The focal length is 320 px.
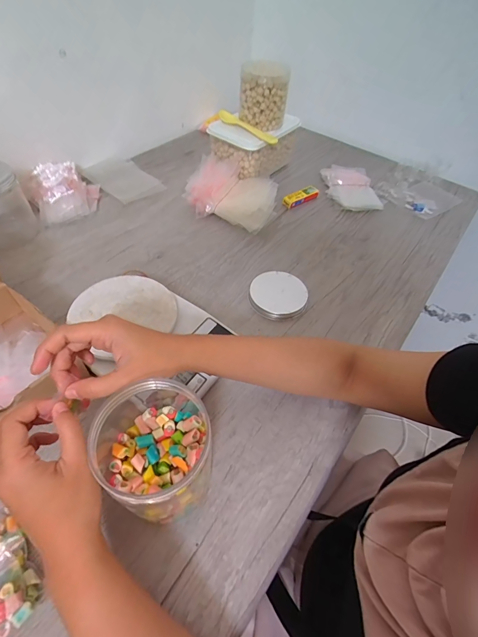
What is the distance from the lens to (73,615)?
0.712 ft

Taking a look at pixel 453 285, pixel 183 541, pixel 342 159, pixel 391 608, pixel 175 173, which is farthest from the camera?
pixel 453 285

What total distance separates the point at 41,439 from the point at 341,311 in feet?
1.37

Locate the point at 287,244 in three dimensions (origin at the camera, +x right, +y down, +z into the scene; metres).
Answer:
(0.088, -0.135, 0.590)

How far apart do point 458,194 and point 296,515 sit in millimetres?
823

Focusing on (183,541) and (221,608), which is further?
(183,541)

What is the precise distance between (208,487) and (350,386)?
0.18 metres

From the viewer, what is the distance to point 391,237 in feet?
2.13

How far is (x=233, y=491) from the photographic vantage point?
13.12 inches

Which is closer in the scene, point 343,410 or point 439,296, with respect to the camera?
point 343,410

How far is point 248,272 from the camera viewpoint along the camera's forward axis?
53.6cm

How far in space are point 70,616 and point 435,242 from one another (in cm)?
76.7

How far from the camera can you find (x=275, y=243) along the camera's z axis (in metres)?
0.58

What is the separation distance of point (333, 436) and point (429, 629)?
0.621ft

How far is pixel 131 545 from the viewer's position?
0.990 feet

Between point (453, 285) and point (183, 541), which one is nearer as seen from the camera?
point (183, 541)

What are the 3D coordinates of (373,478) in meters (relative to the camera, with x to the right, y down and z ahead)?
(0.203, 0.241, 0.485)

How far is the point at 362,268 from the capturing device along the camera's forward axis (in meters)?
0.58

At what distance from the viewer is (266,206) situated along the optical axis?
606 mm

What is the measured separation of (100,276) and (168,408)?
0.996ft

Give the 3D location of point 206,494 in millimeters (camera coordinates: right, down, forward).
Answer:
(-33, 181, 330)

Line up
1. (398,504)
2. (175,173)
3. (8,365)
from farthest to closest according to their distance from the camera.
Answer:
(175,173) > (8,365) > (398,504)

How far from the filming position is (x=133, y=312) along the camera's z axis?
0.42 m
